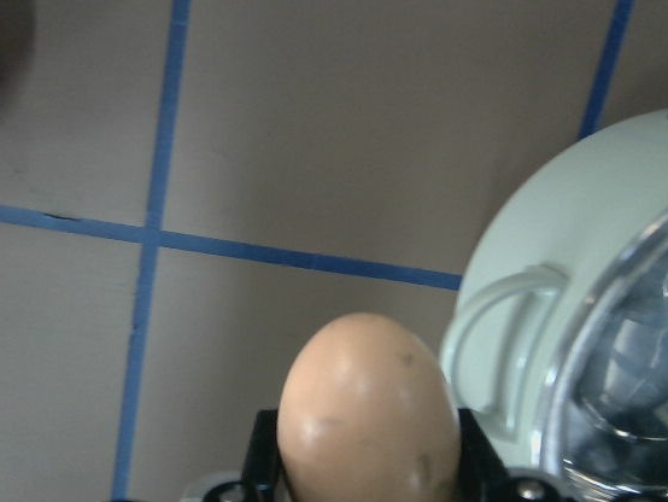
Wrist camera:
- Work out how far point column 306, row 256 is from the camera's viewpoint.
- Approximately 33.6 cm
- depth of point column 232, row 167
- Approximately 32.1 cm
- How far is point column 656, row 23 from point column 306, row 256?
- Approximately 23.9 cm
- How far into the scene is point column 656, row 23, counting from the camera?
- Approximately 31.4 cm
